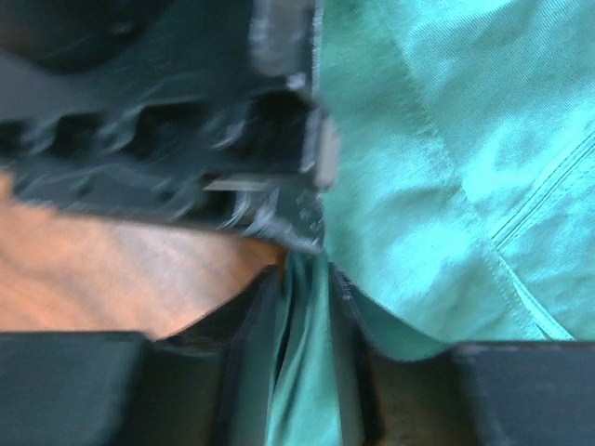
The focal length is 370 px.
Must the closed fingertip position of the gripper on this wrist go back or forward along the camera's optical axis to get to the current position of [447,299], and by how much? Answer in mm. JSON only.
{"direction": "forward", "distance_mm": 27}

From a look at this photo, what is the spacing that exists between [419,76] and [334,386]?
152 mm

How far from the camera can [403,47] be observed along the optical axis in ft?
0.455

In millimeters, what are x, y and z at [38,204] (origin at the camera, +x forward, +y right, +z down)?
(73, -54, -5)

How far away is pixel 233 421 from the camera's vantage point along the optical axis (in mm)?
64

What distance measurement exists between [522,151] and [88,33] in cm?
16.3

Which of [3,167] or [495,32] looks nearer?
[3,167]

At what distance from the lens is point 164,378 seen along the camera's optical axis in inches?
1.59

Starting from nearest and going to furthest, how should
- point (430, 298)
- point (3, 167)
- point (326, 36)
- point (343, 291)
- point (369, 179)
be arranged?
1. point (3, 167)
2. point (343, 291)
3. point (326, 36)
4. point (369, 179)
5. point (430, 298)

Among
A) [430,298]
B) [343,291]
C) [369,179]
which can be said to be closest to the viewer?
[343,291]

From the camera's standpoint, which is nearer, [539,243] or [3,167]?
[3,167]

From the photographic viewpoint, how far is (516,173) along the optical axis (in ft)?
0.523

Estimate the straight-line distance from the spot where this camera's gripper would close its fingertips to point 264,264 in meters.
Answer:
0.021

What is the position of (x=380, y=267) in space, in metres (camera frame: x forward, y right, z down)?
(0.168, 0.035, 0.018)

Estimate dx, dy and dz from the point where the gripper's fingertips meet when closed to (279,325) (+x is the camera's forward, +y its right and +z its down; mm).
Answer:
(23, -11, 28)

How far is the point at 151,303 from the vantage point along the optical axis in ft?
0.533

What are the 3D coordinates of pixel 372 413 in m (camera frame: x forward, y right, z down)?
(0.060, 0.011, 0.031)

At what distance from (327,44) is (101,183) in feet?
0.339

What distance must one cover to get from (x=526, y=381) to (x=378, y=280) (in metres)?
0.140

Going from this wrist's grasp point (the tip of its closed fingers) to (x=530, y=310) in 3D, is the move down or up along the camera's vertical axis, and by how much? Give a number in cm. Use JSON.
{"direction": "down", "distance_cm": 2.4}

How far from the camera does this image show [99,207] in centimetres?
6.5

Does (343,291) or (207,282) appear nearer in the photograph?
(343,291)

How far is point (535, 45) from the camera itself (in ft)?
0.468

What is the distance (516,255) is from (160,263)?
0.539 feet

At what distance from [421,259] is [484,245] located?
0.031 m

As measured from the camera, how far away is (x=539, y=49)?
14.3cm

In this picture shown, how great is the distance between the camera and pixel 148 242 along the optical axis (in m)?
0.153
